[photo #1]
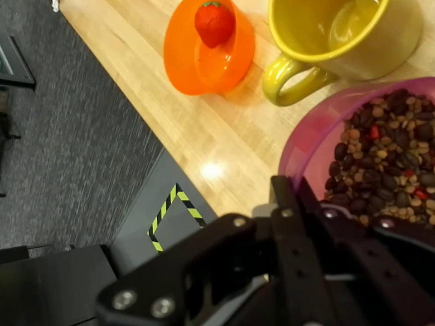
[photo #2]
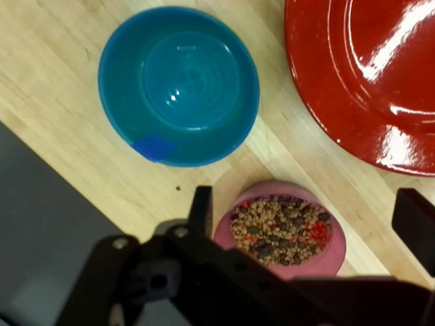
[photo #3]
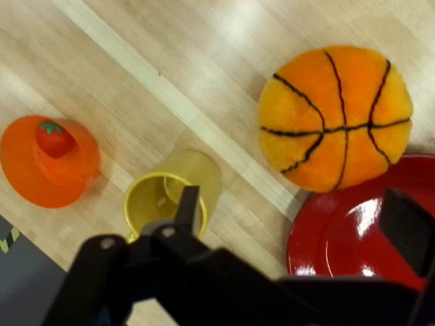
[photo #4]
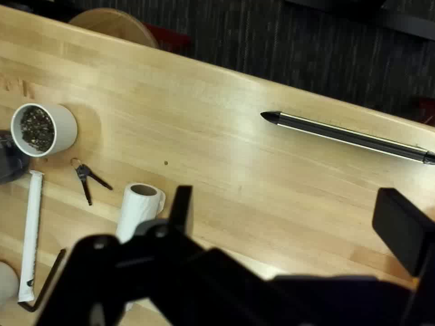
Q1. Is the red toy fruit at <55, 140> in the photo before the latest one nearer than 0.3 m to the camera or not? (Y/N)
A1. N

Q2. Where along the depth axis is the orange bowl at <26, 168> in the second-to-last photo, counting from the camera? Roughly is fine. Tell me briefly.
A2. Depth: 0.4 m.

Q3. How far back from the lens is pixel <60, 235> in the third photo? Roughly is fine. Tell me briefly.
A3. 0.5 m from the camera.

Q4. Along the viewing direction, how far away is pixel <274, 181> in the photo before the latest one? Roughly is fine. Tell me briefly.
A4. 0.4 m from the camera.

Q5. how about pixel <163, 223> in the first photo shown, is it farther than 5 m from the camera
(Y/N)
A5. N

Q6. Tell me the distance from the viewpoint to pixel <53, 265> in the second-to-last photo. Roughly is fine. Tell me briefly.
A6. Pixel <53, 265> in the second-to-last photo sits about 1.8 m away.

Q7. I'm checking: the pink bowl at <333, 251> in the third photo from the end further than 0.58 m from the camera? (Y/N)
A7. N

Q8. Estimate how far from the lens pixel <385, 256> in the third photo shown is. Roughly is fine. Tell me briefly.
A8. The camera is 0.4 m from pixel <385, 256> in the third photo shown.

